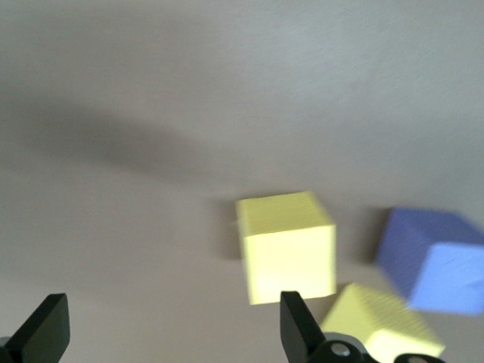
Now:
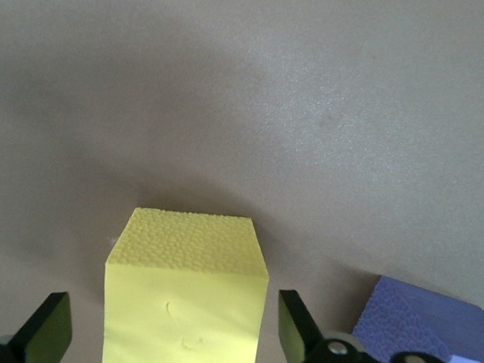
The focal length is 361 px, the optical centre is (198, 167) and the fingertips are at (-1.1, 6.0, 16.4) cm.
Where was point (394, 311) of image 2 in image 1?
[403, 228]
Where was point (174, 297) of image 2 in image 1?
[289, 248]
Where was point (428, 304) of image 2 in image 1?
[422, 218]
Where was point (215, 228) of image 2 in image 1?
[292, 204]
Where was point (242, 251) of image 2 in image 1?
[313, 214]
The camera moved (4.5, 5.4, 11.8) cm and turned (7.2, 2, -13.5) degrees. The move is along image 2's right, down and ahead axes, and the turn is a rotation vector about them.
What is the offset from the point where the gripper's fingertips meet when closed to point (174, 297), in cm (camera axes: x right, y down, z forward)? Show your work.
In image 1: (289, 248)
Lens distortion: small
Corrected for the turn = (289, 248) rotated by (-7.2, -2, 13.5) degrees = (252, 315)
Shift in x = 252 - 174 = 78 px
Pixels from centre = 252 - 198 = 54 px
Depth = (focal length * move right - pixels from centre * move ahead) / shift = (361 * 4.5 - 54 * 11.8) / 78 = (1624.5 - 637.2) / 78 = 987.3 / 78 = 12.7 cm
Right of the camera = (x - centre x) * depth / focal length = (174 - 198) * 12.7 / 361 = -0.8 cm
Down from the camera = (y - centre y) * depth / focal length = (297 - 167) * 12.7 / 361 = 4.6 cm
From the fingertips = (right, down, depth) - fingertips = (-0.8, 4.6, 12.7) - (-1.1, 6.0, 16.4) = (0.3, -1.4, -3.7) cm
Is that point where the fingertips would close? no
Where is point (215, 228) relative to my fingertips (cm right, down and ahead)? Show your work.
In image 1: (292, 204)
Lens distortion: small
Corrected for the turn = (292, 204) rotated by (-7.2, -2, 13.5) degrees = (264, 270)
Shift in x = 264 - 215 = 49 px
Pixels from centre = 264 - 198 = 66 px
Depth = (focal length * move right - pixels from centre * move ahead) / shift = (361 * 4.5 - 66 * 11.8) / 49 = (1624.5 - 778.8) / 49 = 845.7 / 49 = 17.3 cm
Right of the camera = (x - centre x) * depth / focal length = (215 - 198) * 17.3 / 361 = 0.8 cm
Down from the camera = (y - centre y) * depth / focal length = (228 - 167) * 17.3 / 361 = 2.9 cm
From the fingertips = (right, down, depth) - fingertips = (0.8, 2.9, 17.3) - (-1.1, 6.0, 16.4) = (1.9, -3.1, 0.9) cm
Is that point where the fingertips would close? no
